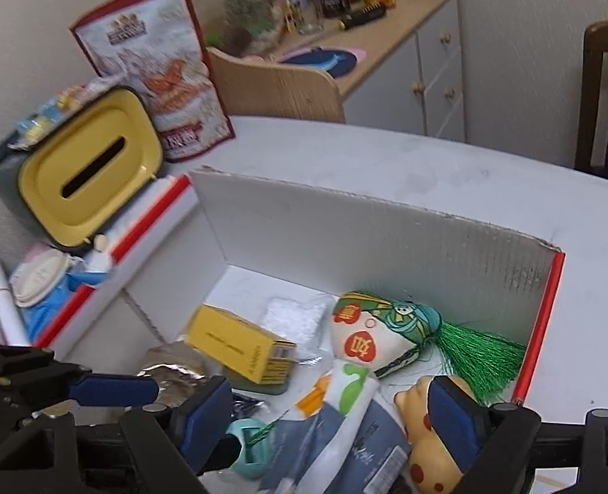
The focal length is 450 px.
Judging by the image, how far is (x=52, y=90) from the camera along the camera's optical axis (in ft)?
1.830

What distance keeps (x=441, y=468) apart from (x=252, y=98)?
0.540 m

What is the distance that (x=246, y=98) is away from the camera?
61.8cm

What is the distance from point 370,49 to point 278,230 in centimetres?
44.5

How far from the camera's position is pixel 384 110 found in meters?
0.679

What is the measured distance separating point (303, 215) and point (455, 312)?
126 millimetres

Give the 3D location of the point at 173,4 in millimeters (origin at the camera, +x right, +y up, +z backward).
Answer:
(-150, 275, -441)

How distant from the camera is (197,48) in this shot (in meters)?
0.485

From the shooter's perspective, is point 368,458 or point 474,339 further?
point 474,339

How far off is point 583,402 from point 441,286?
0.132 metres

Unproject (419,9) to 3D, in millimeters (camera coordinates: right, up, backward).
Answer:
(214, 462, -763)

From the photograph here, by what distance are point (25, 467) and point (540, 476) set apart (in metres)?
0.271

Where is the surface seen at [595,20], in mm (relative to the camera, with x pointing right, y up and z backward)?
(622, 511, -737)

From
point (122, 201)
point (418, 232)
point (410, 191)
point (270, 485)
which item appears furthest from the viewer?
point (122, 201)

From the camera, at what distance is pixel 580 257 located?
0.330 meters

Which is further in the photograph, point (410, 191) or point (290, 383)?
point (410, 191)

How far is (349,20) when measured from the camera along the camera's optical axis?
0.729m

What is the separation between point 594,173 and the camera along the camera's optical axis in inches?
33.72

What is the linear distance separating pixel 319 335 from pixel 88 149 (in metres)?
0.335

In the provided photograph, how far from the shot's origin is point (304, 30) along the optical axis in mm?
772

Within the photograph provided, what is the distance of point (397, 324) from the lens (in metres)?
0.281

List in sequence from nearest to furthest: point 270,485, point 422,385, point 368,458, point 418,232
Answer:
point 270,485
point 368,458
point 422,385
point 418,232
